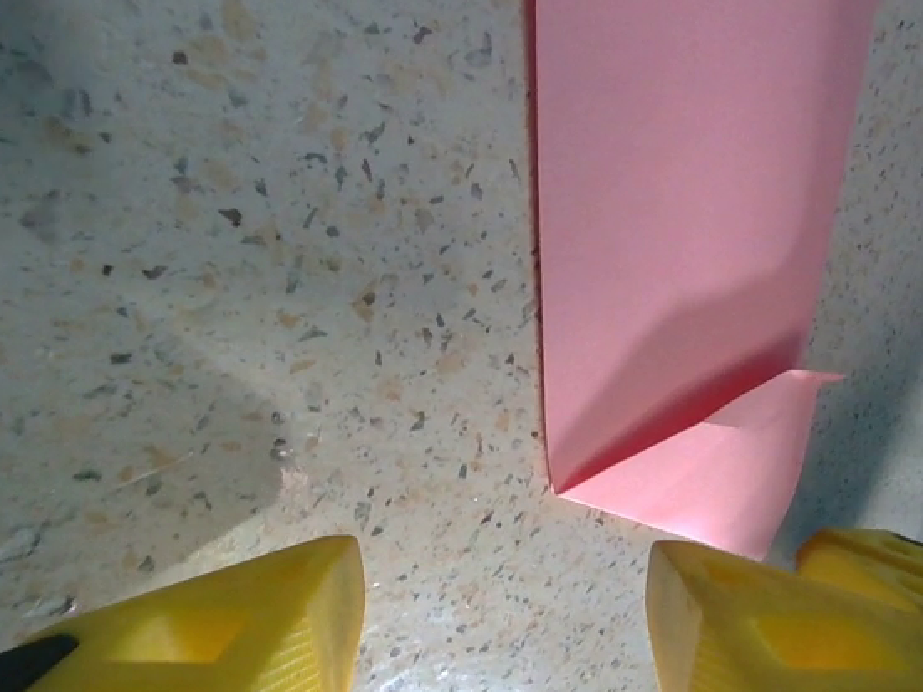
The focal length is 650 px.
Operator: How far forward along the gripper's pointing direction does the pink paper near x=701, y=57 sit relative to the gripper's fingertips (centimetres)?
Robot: About 6.5 centimetres.
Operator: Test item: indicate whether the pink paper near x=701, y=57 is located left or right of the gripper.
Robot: right
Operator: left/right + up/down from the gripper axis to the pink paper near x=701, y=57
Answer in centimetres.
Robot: Right by 3.6 centimetres and up by 6.4 centimetres.
